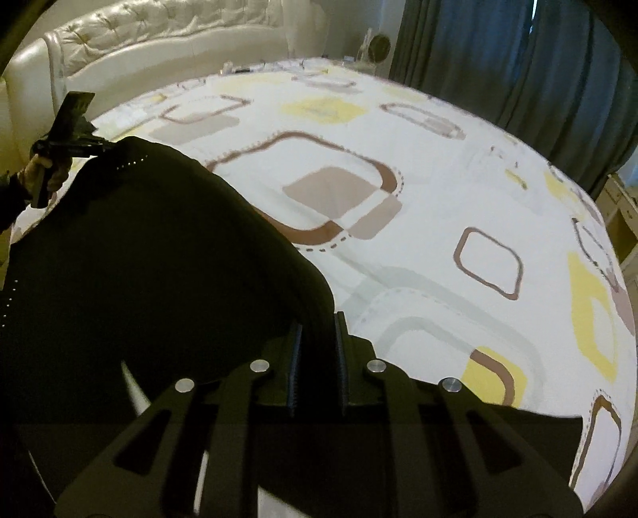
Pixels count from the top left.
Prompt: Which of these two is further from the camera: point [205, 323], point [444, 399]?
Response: point [205, 323]

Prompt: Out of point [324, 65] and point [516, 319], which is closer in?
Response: point [516, 319]

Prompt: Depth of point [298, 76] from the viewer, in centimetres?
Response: 87.9 cm

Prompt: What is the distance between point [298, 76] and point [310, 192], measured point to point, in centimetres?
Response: 93.1 cm

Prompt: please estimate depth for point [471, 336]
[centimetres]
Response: 20.3 cm

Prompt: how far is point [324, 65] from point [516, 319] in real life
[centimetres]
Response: 156.2 cm

